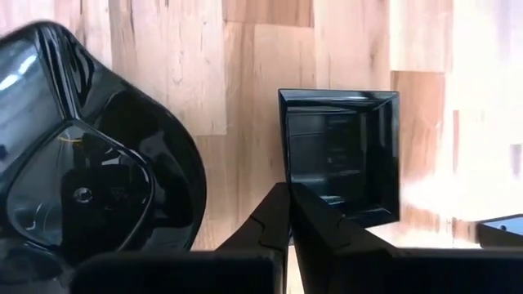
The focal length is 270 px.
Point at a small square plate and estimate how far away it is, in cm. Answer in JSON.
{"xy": [339, 155], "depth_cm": 12.3}
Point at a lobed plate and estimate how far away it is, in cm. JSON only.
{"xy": [82, 171], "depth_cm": 9.8}
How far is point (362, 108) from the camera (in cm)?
12.3
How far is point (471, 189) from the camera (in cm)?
15.5
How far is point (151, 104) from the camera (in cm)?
9.9
